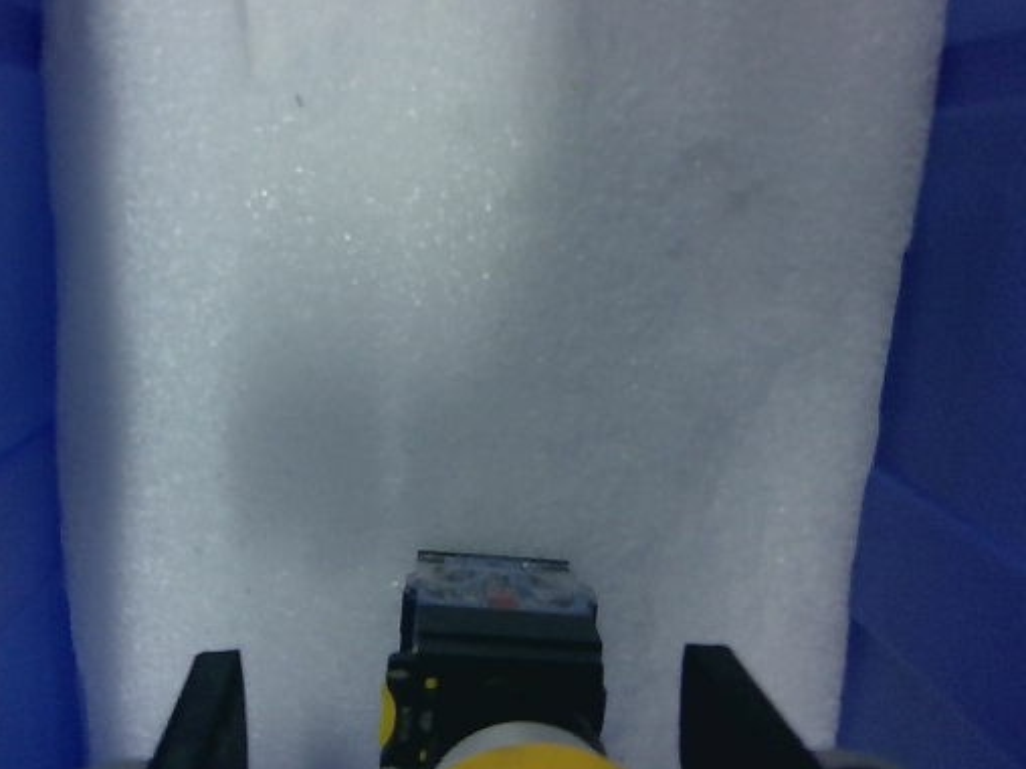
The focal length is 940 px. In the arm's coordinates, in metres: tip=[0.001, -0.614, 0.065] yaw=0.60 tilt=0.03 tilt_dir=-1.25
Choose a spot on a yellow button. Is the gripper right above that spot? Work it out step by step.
Yellow button: at (388, 713)
Going straight down, the gripper lands at: (457, 688)
Error right in the image ≈ -0.012 m
Error up in the image ≈ -0.003 m
Image right, in the arm's axes = (cos(yaw), sin(yaw)) = (cos(0.60), sin(0.60)) = (0.825, 0.565)
Image up, in the arm's axes = (-sin(yaw), cos(yaw)) = (-0.565, 0.825)
Move = error right × image right + error up × image up = -0.012 × (0.825, 0.565) + (-0.003) × (-0.565, 0.825) = (-0.008, -0.009) m
Goal = tip + move = (0.001, -0.614) + (-0.008, -0.009) = (-0.007, -0.623) m
Length of the move = √((-0.008)² + (-0.009)²) = 0.012 m
Lined up (within 0.02 m)? 0.012 < 0.02, so yes
